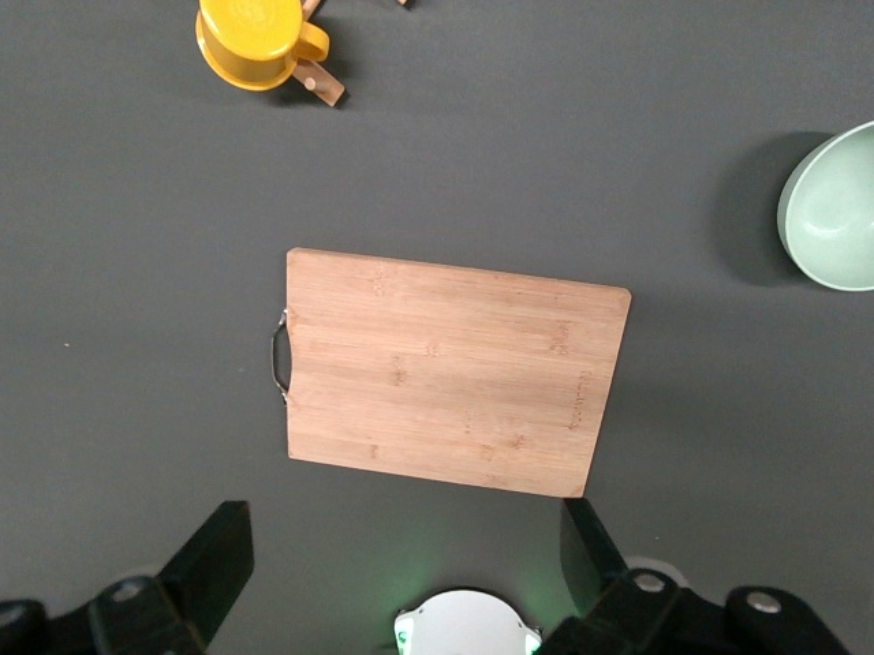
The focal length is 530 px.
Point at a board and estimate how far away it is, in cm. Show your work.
Location: (451, 374)
Edge pixels: (291, 351), (606, 394)
Apparent size = sqrt((606 - 291)^2 + (394 - 351)^2) = 318 px
Actual size ≈ 32.5 cm
Depth = focal length * actual size / apparent size = 530 * 32.5 / 318 = 54.2 cm
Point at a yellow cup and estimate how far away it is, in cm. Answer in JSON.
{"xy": [253, 41], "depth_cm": 35.9}
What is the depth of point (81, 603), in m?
0.71
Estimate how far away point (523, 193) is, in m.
0.48
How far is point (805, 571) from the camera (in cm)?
59.1
